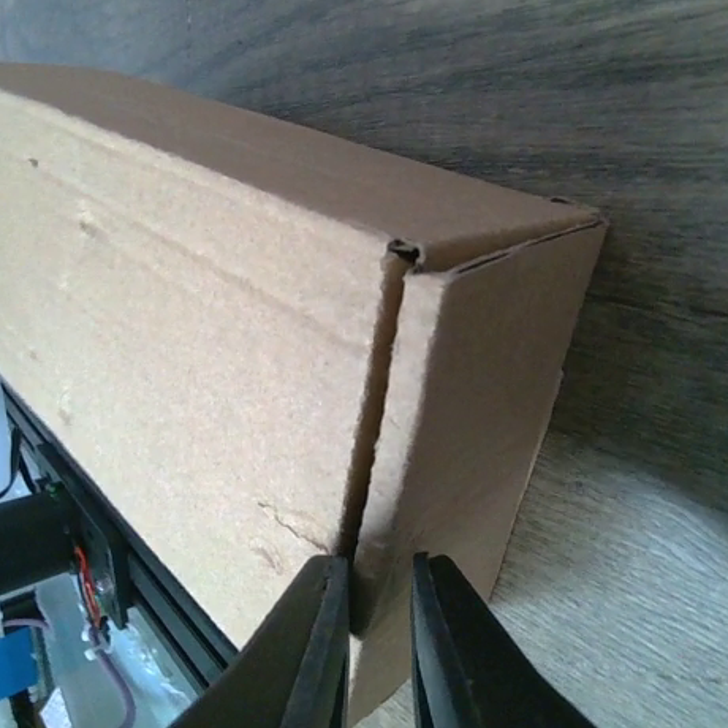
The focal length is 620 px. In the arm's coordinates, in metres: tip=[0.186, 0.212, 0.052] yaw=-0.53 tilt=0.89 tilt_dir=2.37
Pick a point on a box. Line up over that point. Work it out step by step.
Box: at (290, 334)
Going straight down, the gripper lands at: (380, 590)
Offset right in the picture ≈ -0.008 m
Offset up in the picture ≈ 0.040 m
Picture right, in the arm's axes = (cos(yaw), sin(yaw)) = (cos(-0.53), sin(-0.53)) = (0.863, -0.506)
Picture up, in the arm's axes = (-sin(yaw), cos(yaw)) = (0.506, 0.863)
Move = offset right × picture right + offset up × picture up = -0.008 × (0.863, -0.506) + 0.040 × (0.506, 0.863) = (0.013, 0.039) m
Goal = tip + move = (0.186, 0.212) + (0.013, 0.039) = (0.199, 0.251) m
Distance to move = √(0.013² + 0.039²) = 0.041 m
Lined up before moving (within 0.02 m)? 0.041 ≥ 0.02, so no
